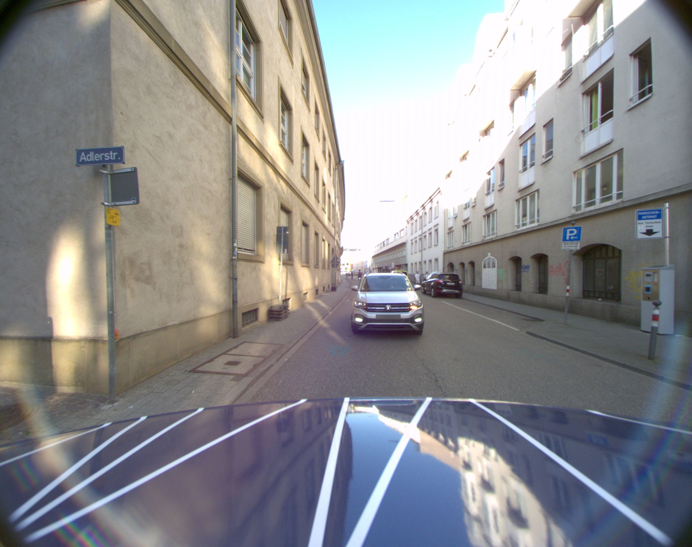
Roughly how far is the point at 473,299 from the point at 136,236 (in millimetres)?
16158

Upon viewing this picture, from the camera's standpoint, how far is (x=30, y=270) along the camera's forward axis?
3040mm

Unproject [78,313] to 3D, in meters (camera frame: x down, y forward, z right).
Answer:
(0.46, 2.97, -3.29)

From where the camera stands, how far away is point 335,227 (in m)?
24.9

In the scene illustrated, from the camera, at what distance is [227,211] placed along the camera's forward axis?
539cm

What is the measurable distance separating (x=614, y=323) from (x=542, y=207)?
17.4 ft

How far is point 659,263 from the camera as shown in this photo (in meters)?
6.18

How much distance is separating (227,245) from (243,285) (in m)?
1.18

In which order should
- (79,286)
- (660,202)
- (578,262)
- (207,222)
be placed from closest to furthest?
(79,286) → (207,222) → (660,202) → (578,262)

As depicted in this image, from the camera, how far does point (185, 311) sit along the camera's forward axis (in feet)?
13.9

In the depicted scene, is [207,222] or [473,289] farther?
[473,289]

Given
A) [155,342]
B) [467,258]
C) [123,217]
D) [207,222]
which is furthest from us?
[467,258]

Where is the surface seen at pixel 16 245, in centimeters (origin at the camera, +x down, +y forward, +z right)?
(-39, 305, -416)

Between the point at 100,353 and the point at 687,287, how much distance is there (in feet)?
37.2

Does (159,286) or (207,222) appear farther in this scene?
(207,222)

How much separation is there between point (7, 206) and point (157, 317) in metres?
2.15

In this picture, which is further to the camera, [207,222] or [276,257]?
[276,257]

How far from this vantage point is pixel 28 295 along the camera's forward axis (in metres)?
3.07

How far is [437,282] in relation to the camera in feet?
50.4

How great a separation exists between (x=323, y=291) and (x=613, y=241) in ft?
46.4

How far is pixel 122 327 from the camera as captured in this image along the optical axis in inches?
124

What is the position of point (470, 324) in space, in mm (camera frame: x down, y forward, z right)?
(1589, 7948, 4016)

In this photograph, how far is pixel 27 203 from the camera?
3.04 meters
